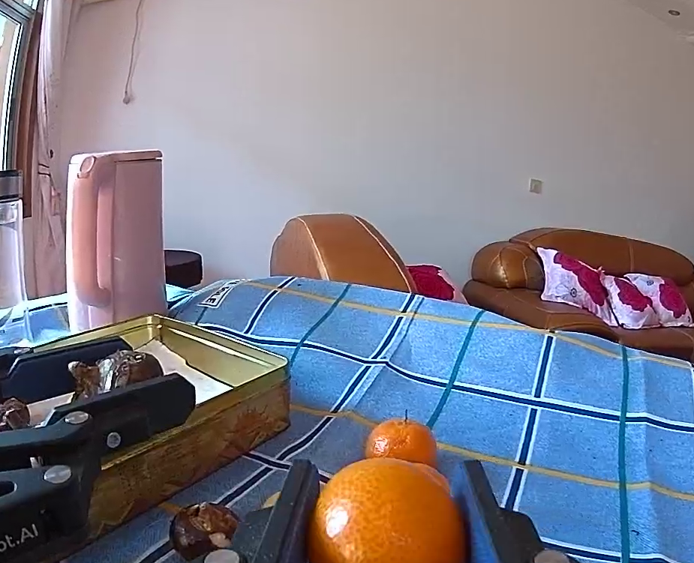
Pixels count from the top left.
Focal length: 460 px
Along the camera's viewing axis, the point at 112,249 is 0.479 m out.
Seen from the camera, the point at 368,391 lies further off than the point at 257,444 by about 0.060 m.
The distance from the camera to the point at 455,187 comes out to 2.725 m.
The estimated depth of the point at 440,279 from the camera is 2.137 m.
Along the camera's viewing axis, the point at 617,474 is 0.270 m out.
